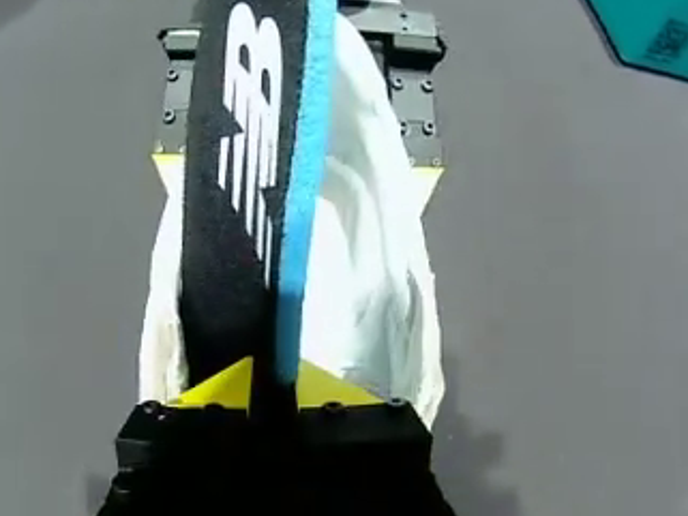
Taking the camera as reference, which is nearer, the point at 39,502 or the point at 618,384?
the point at 39,502

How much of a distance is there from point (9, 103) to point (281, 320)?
0.268 meters

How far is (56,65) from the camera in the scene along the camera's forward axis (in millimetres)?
243

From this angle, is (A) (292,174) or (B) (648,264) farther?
(B) (648,264)

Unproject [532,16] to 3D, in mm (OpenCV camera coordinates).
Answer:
(159, -185, 305)

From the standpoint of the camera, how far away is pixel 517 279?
22.9 cm

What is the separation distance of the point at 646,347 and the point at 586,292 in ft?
0.186

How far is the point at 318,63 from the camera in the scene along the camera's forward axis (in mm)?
85

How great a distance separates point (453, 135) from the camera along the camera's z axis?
25.5cm

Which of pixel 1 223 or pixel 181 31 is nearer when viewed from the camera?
pixel 181 31

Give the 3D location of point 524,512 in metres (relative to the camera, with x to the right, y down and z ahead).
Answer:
(0.093, 0.129, 0.189)

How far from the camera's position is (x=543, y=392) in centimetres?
21.0

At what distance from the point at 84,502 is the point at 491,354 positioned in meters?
0.207

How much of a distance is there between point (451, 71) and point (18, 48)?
1.025 feet

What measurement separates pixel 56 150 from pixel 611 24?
0.430m

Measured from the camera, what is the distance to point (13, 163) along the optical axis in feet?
0.708

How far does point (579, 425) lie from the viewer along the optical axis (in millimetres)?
206

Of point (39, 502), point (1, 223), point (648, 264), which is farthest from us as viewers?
point (648, 264)

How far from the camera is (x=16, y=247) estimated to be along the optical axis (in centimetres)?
20.1

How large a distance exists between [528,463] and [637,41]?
0.311m

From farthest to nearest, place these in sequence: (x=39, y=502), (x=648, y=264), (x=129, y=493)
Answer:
(x=648, y=264) > (x=39, y=502) > (x=129, y=493)

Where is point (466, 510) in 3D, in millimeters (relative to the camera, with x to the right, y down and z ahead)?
(62, 121, 188)

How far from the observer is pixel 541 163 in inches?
10.07
